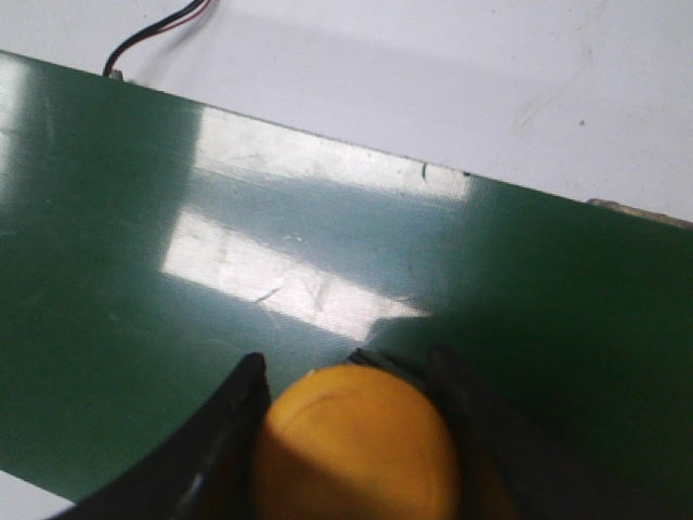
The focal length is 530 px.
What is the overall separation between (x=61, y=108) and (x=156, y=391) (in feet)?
0.373

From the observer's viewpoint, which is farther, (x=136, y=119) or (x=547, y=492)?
(x=136, y=119)

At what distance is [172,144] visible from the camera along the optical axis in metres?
0.197

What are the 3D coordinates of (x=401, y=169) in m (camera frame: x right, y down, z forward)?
(0.020, -0.027, 0.182)

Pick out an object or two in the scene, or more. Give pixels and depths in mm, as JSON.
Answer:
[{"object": "green belt", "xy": [164, 326], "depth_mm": 187}, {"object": "yellow button", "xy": [357, 444], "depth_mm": 91}]

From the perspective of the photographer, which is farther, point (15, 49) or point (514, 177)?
point (15, 49)

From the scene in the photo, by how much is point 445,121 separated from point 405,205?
0.093 metres

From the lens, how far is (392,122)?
26.0cm

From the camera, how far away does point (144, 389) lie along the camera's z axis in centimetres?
18.5

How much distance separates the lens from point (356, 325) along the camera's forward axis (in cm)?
17.7

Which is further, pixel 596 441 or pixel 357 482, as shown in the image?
pixel 596 441

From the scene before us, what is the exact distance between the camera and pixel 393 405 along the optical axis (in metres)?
0.096

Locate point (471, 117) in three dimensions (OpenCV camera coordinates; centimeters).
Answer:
(6.1, -6.2, 25.4)

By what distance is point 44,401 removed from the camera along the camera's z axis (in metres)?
0.190

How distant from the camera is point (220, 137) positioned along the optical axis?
0.638ft

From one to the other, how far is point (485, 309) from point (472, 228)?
0.088 ft

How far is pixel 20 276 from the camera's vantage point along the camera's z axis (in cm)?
19.9

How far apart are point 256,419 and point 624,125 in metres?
0.220
